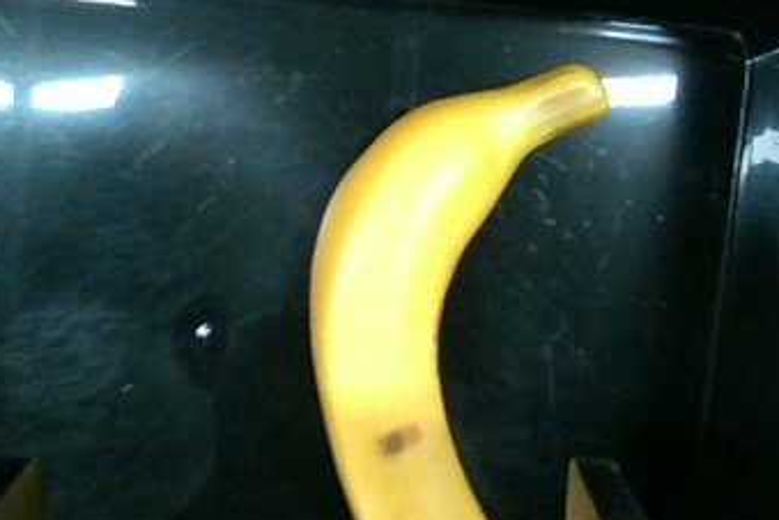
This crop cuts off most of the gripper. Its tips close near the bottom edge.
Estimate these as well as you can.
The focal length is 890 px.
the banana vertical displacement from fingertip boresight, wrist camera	4.5cm up
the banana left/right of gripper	right
